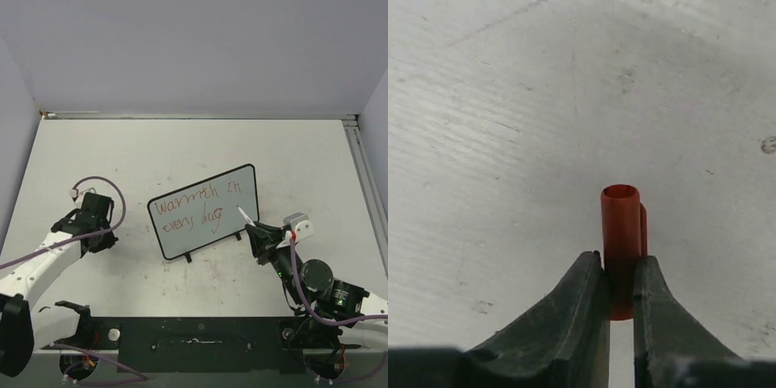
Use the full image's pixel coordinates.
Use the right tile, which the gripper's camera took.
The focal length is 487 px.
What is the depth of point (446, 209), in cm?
17.5
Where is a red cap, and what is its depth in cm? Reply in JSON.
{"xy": [619, 228], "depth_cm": 13.5}
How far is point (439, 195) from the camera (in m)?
0.173
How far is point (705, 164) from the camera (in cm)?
17.8
